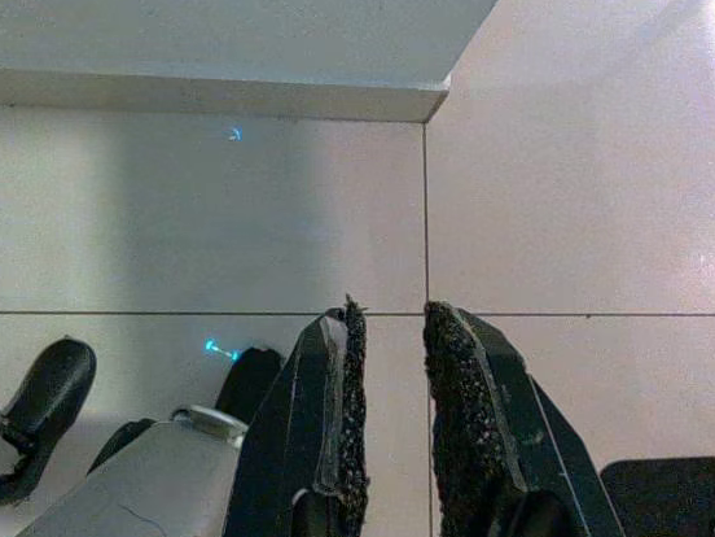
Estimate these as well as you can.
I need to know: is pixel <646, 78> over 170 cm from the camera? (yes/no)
no
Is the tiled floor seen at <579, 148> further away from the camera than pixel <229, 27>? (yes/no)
yes
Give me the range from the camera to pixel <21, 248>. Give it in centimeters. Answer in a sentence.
The estimated depth of pixel <21, 248> from the camera is 63.5 cm.
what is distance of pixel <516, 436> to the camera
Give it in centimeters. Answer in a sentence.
Measured from the camera, pixel <516, 436> is 7.2 cm away.
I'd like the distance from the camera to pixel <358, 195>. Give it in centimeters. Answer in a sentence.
The camera depth at pixel <358, 195> is 70.1 cm.
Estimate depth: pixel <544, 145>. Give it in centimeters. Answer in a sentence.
Pixel <544, 145> lies at roughly 74.7 cm from the camera.
